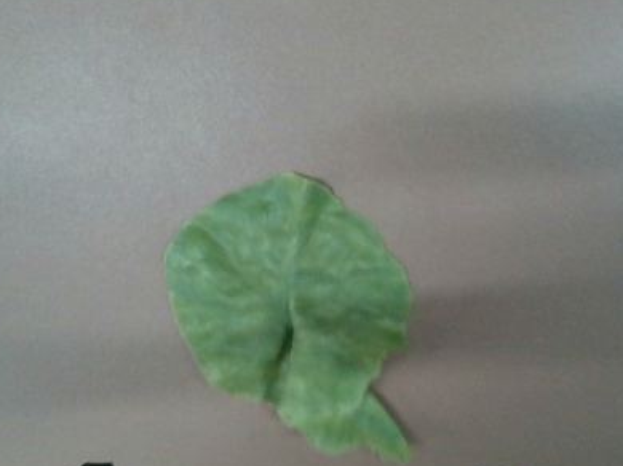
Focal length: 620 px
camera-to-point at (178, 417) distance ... 30.5 cm
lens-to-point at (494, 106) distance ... 27.2 cm
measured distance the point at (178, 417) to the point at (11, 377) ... 8.4 cm
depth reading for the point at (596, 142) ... 27.2 cm
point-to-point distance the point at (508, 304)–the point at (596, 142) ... 8.2 cm
